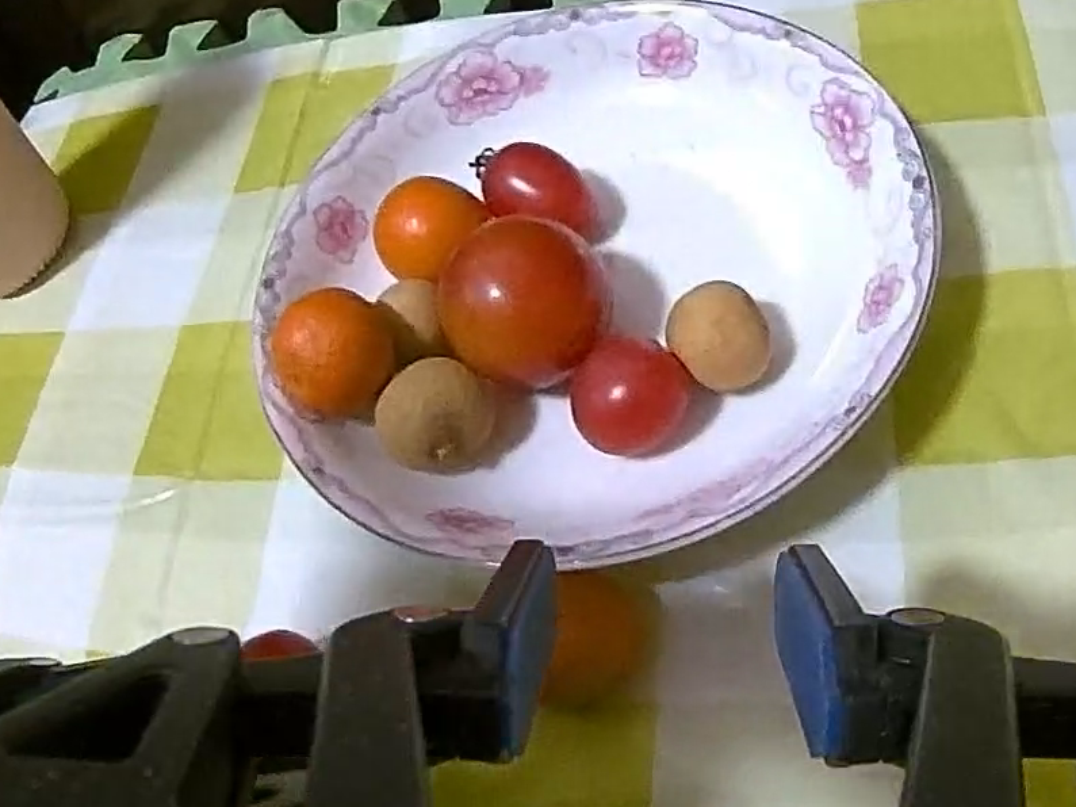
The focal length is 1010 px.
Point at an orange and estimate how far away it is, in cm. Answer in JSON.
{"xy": [332, 350], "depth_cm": 23.7}
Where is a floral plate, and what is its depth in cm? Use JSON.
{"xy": [731, 141], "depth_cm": 29.7}
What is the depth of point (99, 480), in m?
0.282
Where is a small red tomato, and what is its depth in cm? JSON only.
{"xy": [634, 386], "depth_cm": 23.6}
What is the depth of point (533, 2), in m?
0.387
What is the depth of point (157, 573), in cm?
26.0
